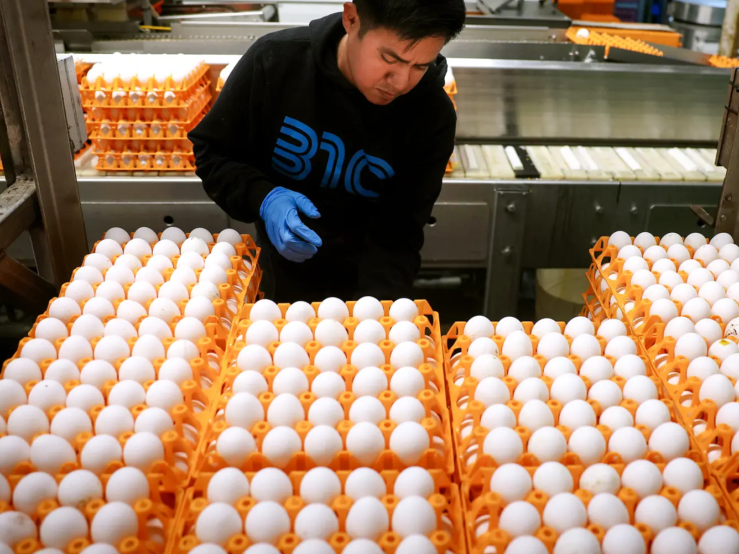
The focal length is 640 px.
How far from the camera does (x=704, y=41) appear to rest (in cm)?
633

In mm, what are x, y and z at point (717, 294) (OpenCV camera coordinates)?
(830, 44, 1457)

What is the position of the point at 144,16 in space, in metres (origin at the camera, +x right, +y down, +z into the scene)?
(-1.30, -1.53, 3.83)

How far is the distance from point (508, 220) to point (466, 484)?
165 centimetres

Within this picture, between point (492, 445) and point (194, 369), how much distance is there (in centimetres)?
59

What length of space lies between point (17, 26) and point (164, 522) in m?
1.16

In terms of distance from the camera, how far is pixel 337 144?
1.79 meters

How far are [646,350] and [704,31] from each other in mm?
6291

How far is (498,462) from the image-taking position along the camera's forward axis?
106 cm

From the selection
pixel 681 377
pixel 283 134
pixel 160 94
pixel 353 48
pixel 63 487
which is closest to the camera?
pixel 63 487

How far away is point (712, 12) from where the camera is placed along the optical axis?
19.9ft

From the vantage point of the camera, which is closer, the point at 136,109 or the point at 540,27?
the point at 136,109

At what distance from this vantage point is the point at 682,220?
8.27 feet

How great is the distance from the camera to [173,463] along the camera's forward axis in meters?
1.13

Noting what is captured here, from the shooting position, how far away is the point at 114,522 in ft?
3.18

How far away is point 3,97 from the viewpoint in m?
1.58

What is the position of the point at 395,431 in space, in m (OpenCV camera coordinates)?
(0.05, 0.26, 1.10)

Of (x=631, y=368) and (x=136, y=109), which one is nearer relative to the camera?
(x=631, y=368)

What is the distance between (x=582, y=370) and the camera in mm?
1258

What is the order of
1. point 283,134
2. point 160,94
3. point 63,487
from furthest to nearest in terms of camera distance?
point 160,94, point 283,134, point 63,487

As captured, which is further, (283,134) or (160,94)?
(160,94)

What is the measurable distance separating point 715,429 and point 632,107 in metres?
2.03

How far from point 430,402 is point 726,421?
54 cm
